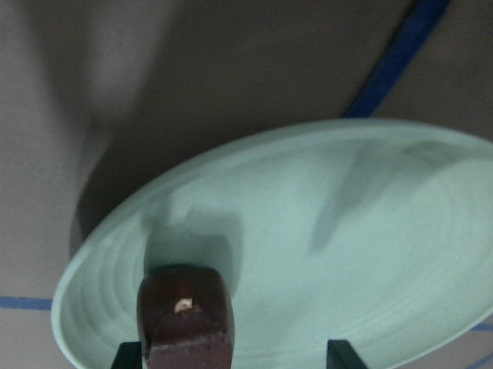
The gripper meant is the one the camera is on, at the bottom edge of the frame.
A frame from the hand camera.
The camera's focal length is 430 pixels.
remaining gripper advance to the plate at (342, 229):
1.9 cm
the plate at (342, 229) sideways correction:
Right 4.6 cm
